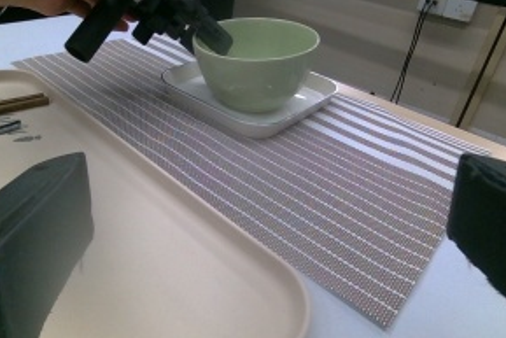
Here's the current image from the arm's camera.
Input: To pick up the bowl located at (256, 76), how wide is it across? A rough figure will do. Reply in plain English.
Output: The real width of the bowl located at (256, 76) is roughly 102 millimetres.
